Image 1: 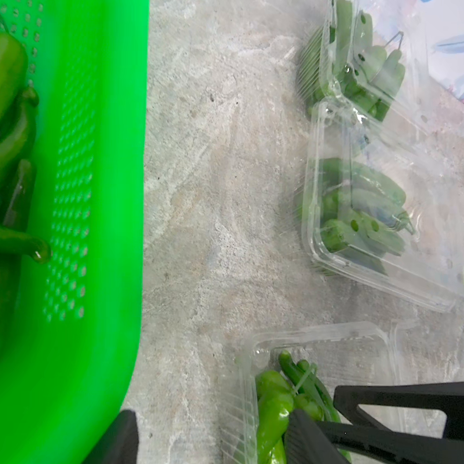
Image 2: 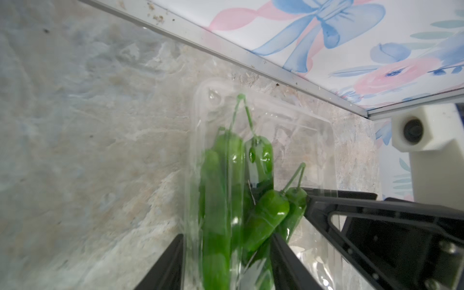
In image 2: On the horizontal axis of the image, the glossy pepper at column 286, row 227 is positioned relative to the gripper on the right.
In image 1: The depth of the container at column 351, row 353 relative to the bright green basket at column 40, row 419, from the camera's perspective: farther.
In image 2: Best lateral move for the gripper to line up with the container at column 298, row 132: right.
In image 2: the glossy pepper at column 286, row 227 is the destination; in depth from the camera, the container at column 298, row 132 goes closer
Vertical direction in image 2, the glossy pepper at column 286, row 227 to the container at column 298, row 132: up.
